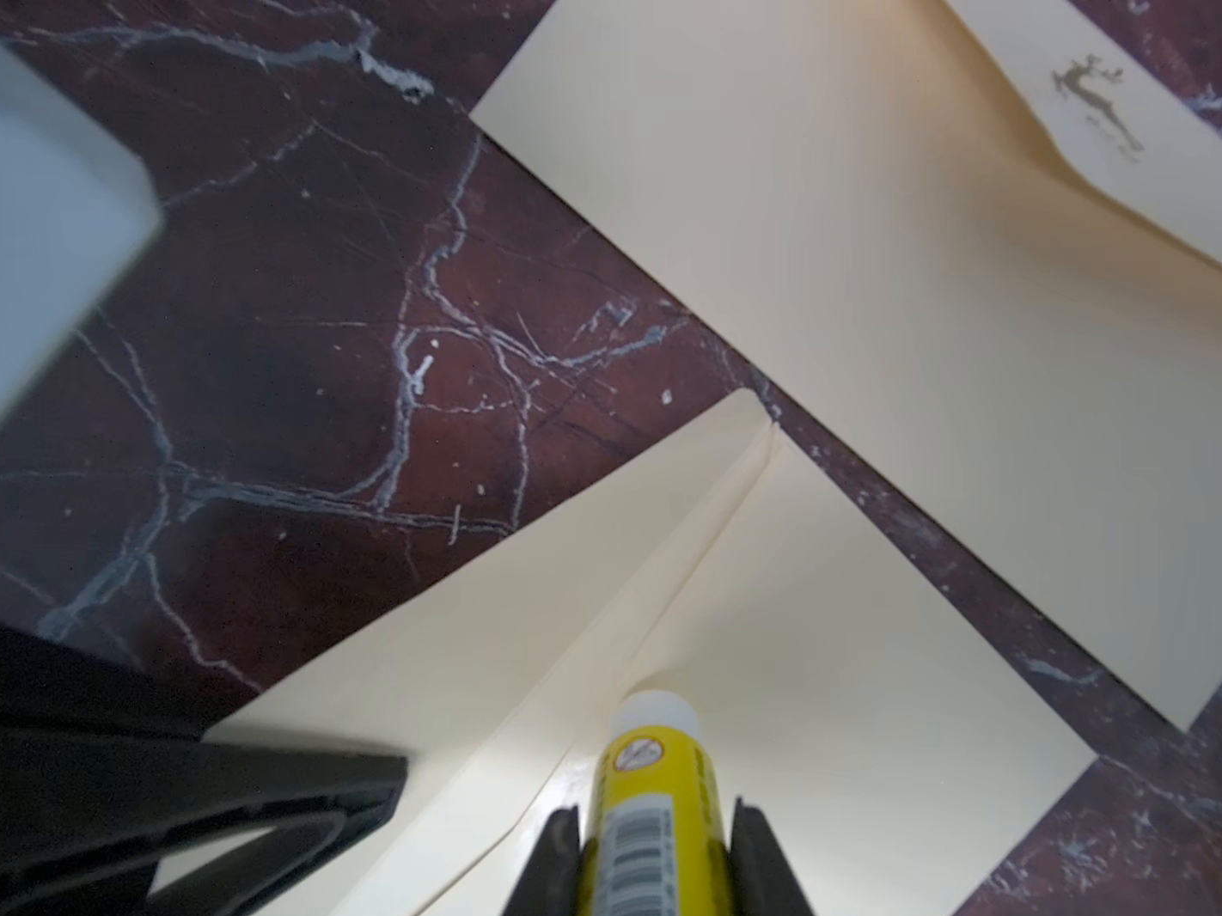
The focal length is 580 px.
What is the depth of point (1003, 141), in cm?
13.9
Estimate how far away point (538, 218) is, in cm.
13.9
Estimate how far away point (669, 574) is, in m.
0.14
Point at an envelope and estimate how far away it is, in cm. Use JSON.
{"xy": [919, 191], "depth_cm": 14.0}
